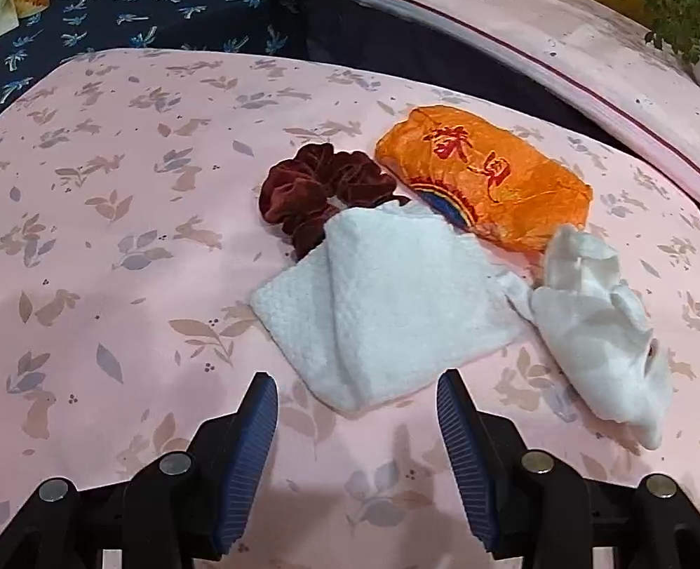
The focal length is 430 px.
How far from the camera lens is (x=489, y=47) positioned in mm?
385

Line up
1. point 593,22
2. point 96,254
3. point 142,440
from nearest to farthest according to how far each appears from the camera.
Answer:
1. point 142,440
2. point 96,254
3. point 593,22

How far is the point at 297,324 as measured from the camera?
18.1 centimetres

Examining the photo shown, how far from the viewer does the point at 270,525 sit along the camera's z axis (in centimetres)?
13.9

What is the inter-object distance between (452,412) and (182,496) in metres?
0.069

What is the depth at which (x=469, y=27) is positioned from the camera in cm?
38.9

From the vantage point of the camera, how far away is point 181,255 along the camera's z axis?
202mm

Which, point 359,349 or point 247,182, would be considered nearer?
point 359,349

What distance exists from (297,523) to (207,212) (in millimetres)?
160

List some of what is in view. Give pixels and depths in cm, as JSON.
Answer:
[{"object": "folded white towel", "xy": [389, 304], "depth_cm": 16.5}]

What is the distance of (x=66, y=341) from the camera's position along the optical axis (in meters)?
0.167

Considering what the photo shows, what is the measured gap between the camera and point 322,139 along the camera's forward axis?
10.58 inches

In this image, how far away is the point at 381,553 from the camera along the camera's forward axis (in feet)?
0.450

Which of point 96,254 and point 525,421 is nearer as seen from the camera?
point 525,421

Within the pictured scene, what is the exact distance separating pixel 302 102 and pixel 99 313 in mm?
206

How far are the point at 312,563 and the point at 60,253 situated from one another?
0.639ft

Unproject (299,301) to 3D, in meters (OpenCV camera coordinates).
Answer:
(-0.022, 0.007, 0.184)

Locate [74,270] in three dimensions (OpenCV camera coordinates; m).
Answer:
(-0.142, -0.006, 0.191)
